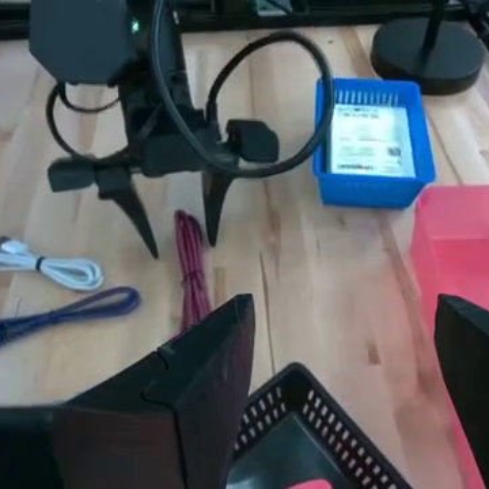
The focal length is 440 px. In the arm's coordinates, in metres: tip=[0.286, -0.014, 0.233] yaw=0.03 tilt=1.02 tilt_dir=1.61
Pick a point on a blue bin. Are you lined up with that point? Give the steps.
Blue bin: pixel (355, 190)
Going straight down, the gripper lands at: (330, 488)
Offset right in the picture ≈ 0.028 m
Offset up in the picture ≈ 0.250 m
Picture right, in the arm's axes = (cos(yaw), sin(yaw)) = (cos(0.03), sin(0.03)) = (1.000, 0.030)
Picture up, in the arm's axes = (-sin(yaw), cos(yaw)) = (-0.030, 1.000)
Move = offset right · picture right + offset up · picture up = 0.028 · (1.000, 0.030) + 0.250 · (-0.030, 1.000) = (0.021, 0.251) m
New position = tip + move = (0.286, -0.014) + (0.021, 0.251) = (0.307, 0.237) m
Length of the move = √(0.021² + 0.251²) = 0.252 m
Lined up (within 0.02 m)? 0.252 ≥ 0.02, so no
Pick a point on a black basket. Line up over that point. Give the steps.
Black basket: pixel (303, 443)
Going straight down, the gripper lands at: (330, 488)
Offset right in the picture ≈ -0.019 m
Offset up in the picture ≈ 0.028 m
Picture right, in the arm's axes = (cos(yaw), sin(yaw)) = (cos(0.03), sin(0.03)) = (1.000, 0.030)
Picture up, in the arm's axes = (-sin(yaw), cos(yaw)) = (-0.030, 1.000)
Move = offset right · picture right + offset up · picture up = -0.019 · (1.000, 0.030) + 0.028 · (-0.030, 1.000) = (-0.020, 0.027) m
New position = tip + move = (0.286, -0.014) + (-0.020, 0.027) = (0.266, 0.013) m
Length of the move = √((-0.020)² + 0.027²) = 0.034 m
Already lined up (within 0.02 m)? 0.034 ≥ 0.02, so no
